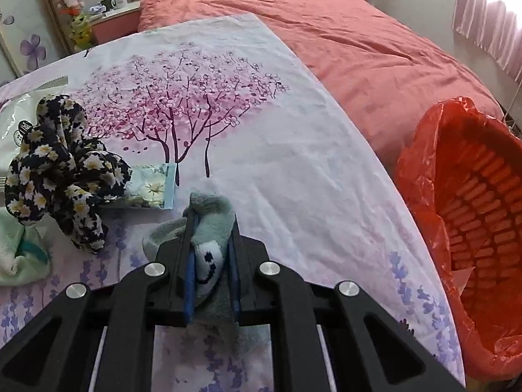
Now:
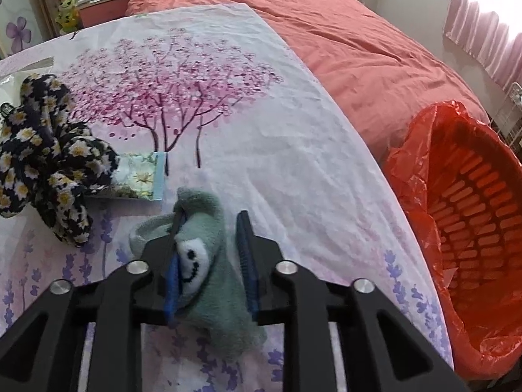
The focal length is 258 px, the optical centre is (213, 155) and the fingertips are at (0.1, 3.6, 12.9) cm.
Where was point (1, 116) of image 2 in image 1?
[19, 134]
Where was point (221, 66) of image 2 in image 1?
[228, 78]
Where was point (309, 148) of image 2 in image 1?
[314, 154]
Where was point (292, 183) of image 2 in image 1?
[297, 188]
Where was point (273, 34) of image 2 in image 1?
[279, 43]
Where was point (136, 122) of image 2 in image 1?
[149, 135]
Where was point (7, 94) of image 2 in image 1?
[25, 113]
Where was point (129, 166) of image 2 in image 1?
[141, 177]
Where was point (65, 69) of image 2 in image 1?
[80, 87]
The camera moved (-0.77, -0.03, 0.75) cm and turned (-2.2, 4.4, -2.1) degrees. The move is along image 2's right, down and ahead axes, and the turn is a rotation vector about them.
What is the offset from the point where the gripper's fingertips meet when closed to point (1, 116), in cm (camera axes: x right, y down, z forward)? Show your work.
Match in image 1: (19, 134)
Lens distortion: too large to triangulate
Depth by eye ≈ 16.7 cm
Right of the camera ≈ -18.7 cm
Down from the camera ≈ -3.4 cm
Offset = (right, down, depth) − fingertips = (-18.7, -3.4, 16.7) − (0.1, 3.6, 12.9) = (-18.8, -7.0, 3.8) cm
Between the fingers? no
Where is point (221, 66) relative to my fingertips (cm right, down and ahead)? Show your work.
Match in image 1: (228, 78)
Lens distortion: too large to triangulate
Depth by eye ≈ 22.6 cm
Right of the camera ≈ 0.7 cm
Down from the camera ≈ -8.2 cm
Offset = (right, down, depth) − fingertips = (0.7, -8.2, 22.6) − (0.1, 3.6, 12.9) = (0.6, -11.8, 9.7) cm
Between the fingers? no
